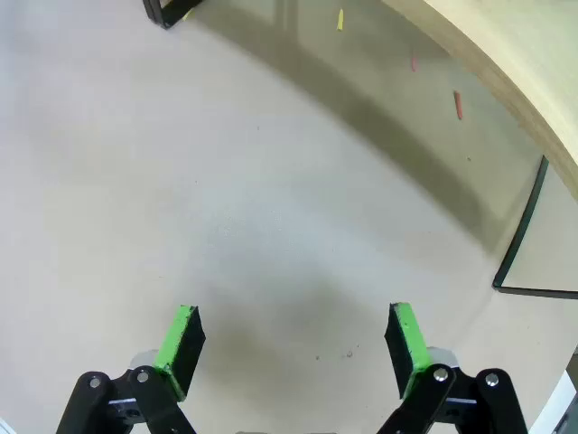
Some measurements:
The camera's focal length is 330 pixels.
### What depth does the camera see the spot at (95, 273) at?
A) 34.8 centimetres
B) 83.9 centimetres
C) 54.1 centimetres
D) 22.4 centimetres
D

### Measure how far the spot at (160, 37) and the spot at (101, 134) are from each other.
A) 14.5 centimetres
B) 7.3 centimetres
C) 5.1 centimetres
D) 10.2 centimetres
D

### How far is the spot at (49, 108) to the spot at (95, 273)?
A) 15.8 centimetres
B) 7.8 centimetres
A

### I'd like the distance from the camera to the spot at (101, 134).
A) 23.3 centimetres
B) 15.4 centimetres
A

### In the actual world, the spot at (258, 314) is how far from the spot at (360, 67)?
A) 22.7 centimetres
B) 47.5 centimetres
A

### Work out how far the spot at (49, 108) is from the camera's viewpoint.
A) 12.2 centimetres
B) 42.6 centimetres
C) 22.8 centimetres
C

